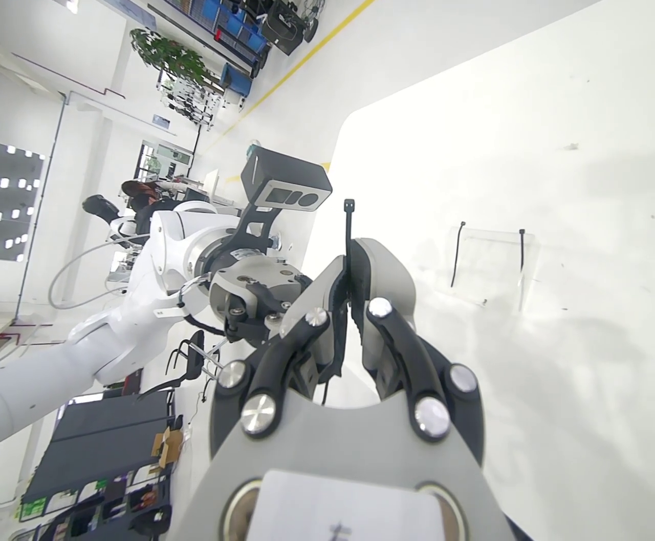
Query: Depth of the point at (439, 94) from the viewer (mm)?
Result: 425 millimeters.
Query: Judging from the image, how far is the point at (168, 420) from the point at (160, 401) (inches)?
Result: 13.4 inches.
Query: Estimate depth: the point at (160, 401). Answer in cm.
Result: 376.9 centimeters.
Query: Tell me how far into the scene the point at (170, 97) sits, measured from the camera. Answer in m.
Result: 4.919 meters.
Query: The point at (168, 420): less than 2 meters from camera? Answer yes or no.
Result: No.
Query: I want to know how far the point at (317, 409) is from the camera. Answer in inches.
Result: 2.4 inches.
